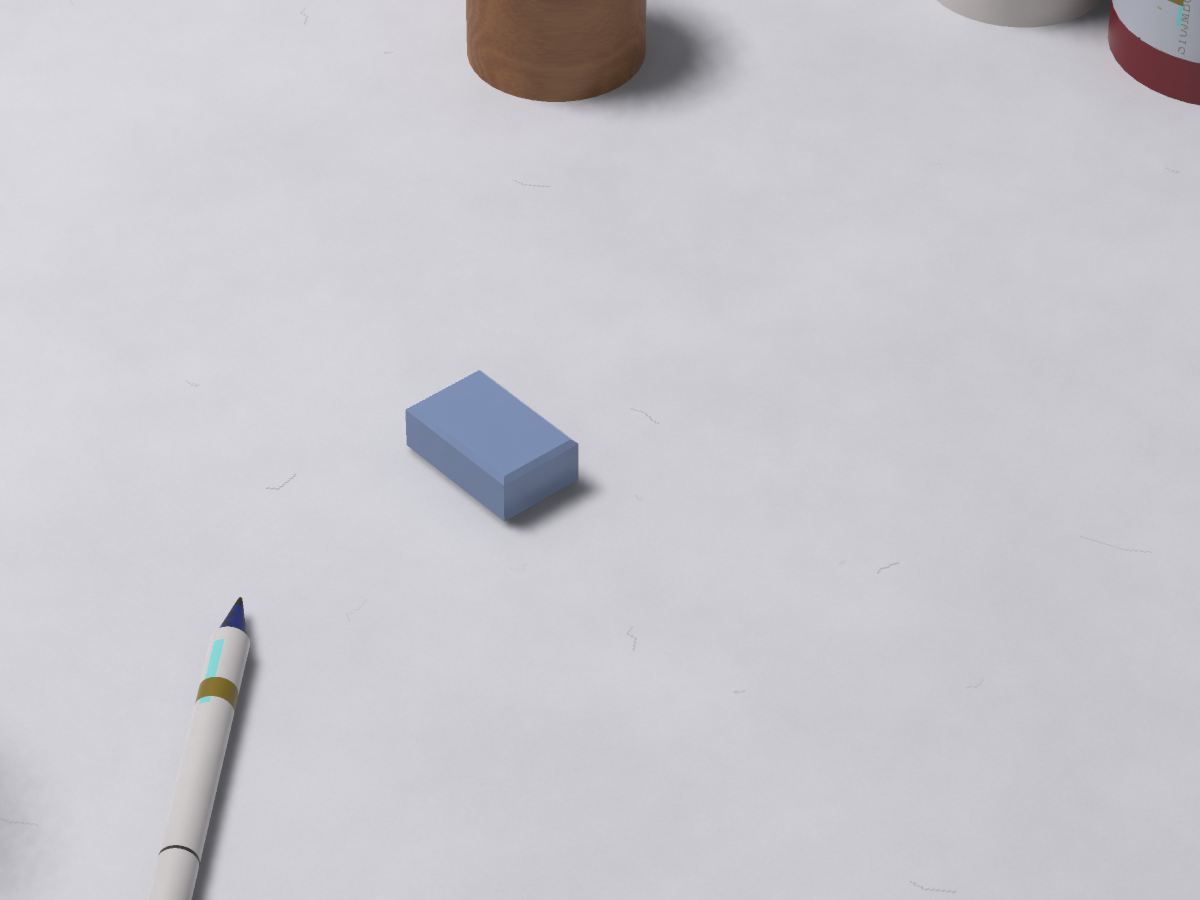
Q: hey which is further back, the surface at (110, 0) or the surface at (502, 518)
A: surface at (110, 0)
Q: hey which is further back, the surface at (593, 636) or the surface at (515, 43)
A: surface at (515, 43)
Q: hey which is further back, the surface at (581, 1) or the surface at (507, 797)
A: surface at (581, 1)
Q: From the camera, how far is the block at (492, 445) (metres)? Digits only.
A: 1.034
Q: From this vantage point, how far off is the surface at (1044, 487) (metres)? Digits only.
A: 1.045
